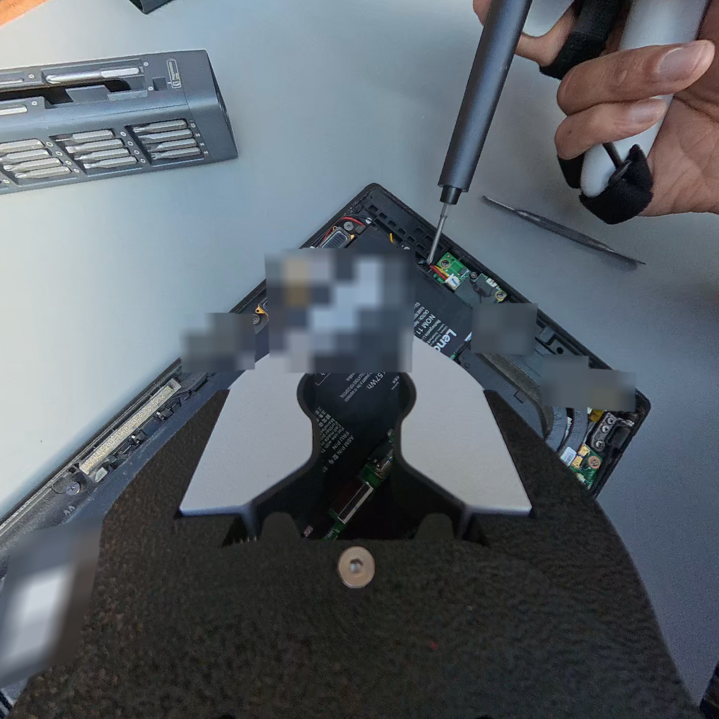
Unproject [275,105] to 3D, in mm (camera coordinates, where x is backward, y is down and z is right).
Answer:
(-210, -177, -58)

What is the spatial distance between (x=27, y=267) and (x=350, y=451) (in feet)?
0.69

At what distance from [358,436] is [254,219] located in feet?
0.49

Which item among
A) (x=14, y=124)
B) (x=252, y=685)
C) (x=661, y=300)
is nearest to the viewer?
(x=252, y=685)

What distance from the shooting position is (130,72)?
0.523ft

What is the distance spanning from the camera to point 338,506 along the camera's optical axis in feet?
0.48

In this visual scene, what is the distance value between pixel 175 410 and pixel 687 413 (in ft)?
0.98

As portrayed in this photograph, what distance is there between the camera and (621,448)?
16.7cm

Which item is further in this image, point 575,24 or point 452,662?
point 575,24

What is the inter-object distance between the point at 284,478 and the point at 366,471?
92 millimetres

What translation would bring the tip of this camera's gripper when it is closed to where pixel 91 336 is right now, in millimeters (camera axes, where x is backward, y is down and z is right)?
(-24, -3, -148)

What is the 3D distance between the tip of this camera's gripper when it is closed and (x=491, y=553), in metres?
0.10

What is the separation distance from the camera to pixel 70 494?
14.4 centimetres

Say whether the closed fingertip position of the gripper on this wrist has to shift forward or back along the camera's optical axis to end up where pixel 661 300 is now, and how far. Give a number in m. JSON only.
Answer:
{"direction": "forward", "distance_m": 0.059}

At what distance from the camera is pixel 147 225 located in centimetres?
18.4

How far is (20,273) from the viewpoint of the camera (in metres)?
0.17

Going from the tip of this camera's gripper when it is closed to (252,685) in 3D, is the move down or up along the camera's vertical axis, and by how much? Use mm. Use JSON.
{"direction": "down", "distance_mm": 51}

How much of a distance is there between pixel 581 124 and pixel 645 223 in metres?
0.11

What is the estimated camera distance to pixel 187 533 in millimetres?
57

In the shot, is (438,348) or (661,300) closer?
(438,348)

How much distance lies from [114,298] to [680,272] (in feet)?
1.20

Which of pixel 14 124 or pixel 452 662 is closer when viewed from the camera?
pixel 452 662

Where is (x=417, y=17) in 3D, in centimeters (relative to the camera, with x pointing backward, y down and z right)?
(-23.7, -26.9, 4.5)

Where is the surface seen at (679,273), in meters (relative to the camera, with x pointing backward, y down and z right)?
(-0.208, -0.060, 0.220)

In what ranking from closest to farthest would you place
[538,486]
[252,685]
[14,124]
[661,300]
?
[252,685] < [538,486] < [14,124] < [661,300]

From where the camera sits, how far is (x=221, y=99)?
0.19m

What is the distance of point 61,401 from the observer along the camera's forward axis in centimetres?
15.9
